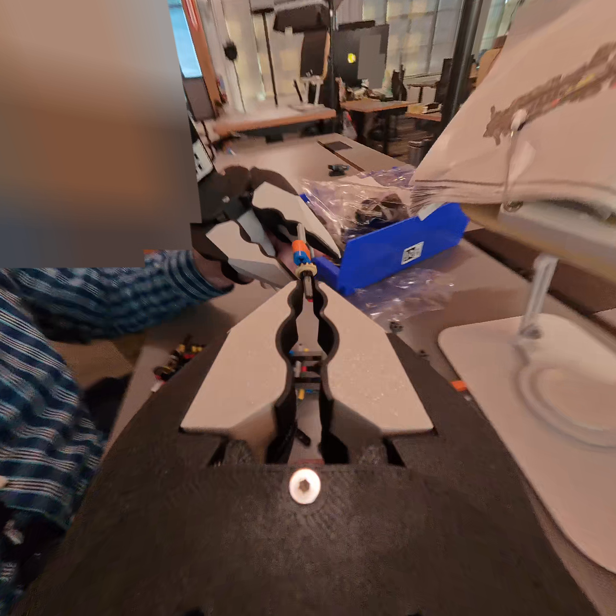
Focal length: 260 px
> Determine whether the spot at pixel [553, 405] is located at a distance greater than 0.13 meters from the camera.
yes
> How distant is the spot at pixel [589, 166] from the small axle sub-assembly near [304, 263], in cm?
17.9 centimeters
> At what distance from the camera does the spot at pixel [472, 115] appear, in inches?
10.8 inches
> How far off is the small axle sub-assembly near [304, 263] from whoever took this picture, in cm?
15.1 centimeters
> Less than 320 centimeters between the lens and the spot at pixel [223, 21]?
no
